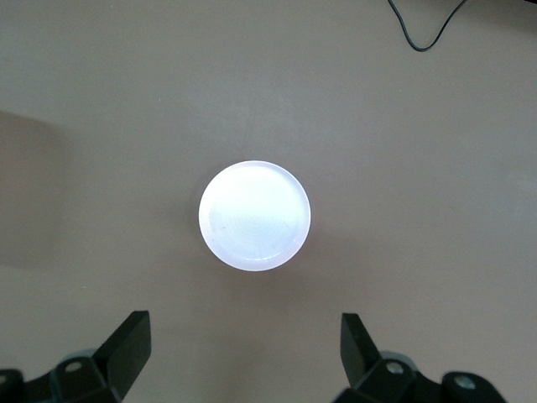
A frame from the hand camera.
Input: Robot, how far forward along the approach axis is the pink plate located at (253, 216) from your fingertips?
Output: Around 39.3 cm.
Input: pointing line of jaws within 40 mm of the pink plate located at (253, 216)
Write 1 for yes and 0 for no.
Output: 1
